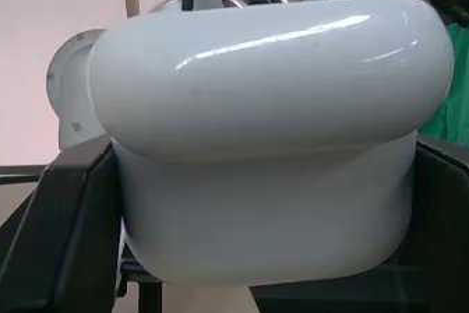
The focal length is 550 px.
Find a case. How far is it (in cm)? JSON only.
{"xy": [265, 134], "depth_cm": 7.7}
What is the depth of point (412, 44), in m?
0.076
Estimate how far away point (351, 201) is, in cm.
8.8
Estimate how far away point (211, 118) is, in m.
0.075
